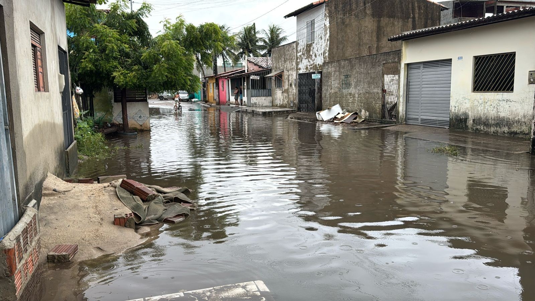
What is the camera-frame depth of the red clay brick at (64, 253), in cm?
432.4
